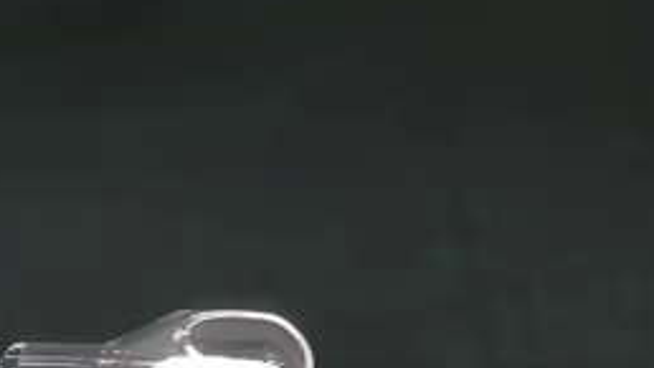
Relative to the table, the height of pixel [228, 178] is 0.0 cm.
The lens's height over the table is 46.7 cm.
